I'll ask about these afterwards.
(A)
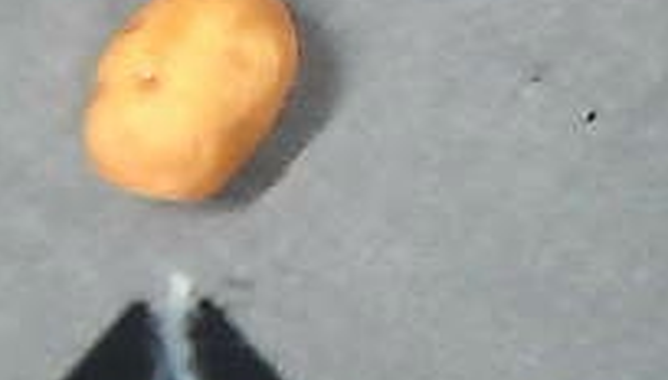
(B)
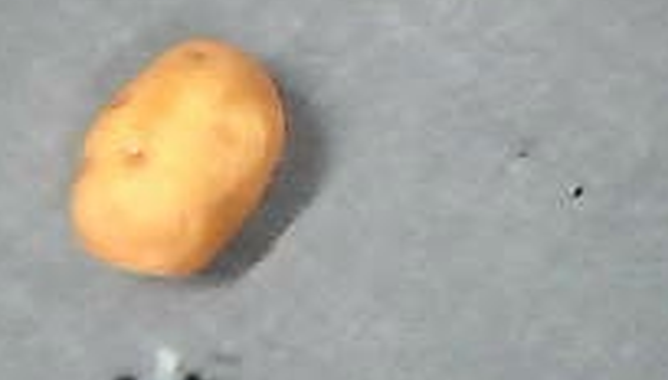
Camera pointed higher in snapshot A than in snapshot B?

no

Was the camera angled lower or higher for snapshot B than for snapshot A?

higher

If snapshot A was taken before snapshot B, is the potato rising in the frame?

no

